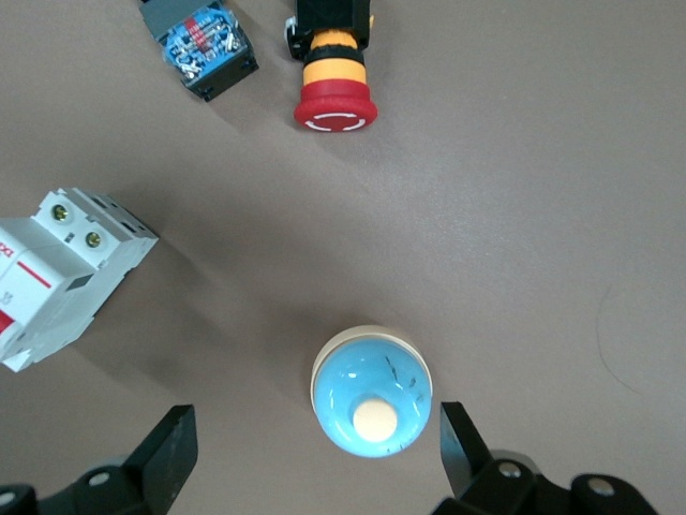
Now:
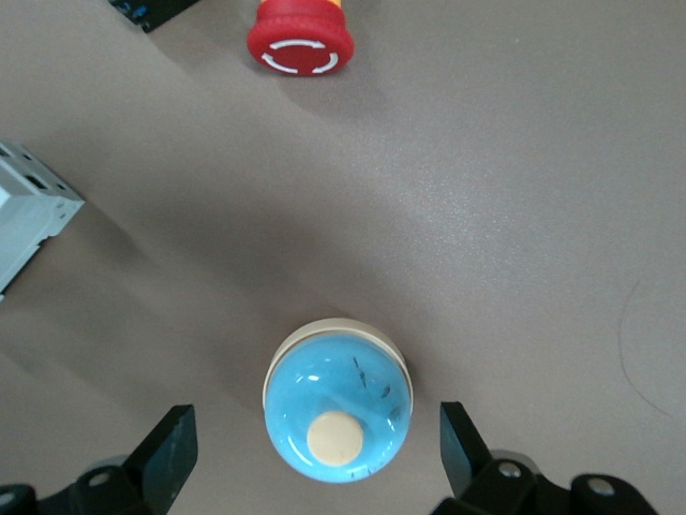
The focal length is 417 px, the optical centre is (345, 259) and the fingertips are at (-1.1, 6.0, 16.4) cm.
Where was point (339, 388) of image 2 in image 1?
[375, 381]
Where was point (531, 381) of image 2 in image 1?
[526, 370]
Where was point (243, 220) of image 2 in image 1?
[288, 249]
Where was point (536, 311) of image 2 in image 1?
[529, 313]
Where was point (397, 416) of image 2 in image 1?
[421, 402]
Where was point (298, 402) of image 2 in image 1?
[343, 394]
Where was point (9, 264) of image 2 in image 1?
[102, 292]
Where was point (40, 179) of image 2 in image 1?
[129, 224]
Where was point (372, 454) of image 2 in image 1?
[403, 432]
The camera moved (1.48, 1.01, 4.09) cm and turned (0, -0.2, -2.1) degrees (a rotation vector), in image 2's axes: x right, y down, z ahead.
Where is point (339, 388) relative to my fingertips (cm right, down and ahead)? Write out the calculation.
Same point in image 1: (375, 381)
Lens distortion: small
Without the rotation = (375, 381) rotated by (0, 0.2, 2.1) degrees = (372, 382)
Shift in x = 372 - 339 = 33 px
Pixels from centre = 372 - 345 = 27 px
Depth = (focal length · move right - pixels from centre · move ahead) / shift = (417 · 1.48 - 27 · 4.09) / 33 = (617.16 - 110.43) / 33 = 506.73 / 33 = 15.4 cm
Right of the camera = (x - centre x) · depth / focal length = (339 - 345) · 15.4 / 417 = -0.2 cm
Down from the camera = (y - centre y) · depth / focal length = (388 - 259) · 15.4 / 417 = 4.8 cm
Offset = (right, down, depth) - fingertips = (-0.2, 4.8, 15.4) - (-1.1, 6.0, 16.4) = (0.9, -1.2, -1.0) cm
Between the fingers? maybe
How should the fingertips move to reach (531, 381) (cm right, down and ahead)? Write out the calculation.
Same point in image 1: (526, 370)
Lens distortion: small
Without the rotation = (526, 370) rotated by (0, 0.2, 2.1) degrees = (524, 377)
Shift in x = 524 - 531 = -7 px, too small to triangulate
Estimated depth ≈ 18.5 cm
Right of the camera = (x - centre x) · depth / focal length = (531 - 345) · 18.5 / 417 = 8.3 cm
Down from the camera = (y - centre y) · depth / focal length = (381 - 259) · 18.5 / 417 = 5.4 cm
Offset = (right, down, depth) - fingertips = (8.3, 5.4, 18.5) - (-1.1, 6.0, 16.4) = (9.4, -0.6, 2.1) cm
Between the fingers? no
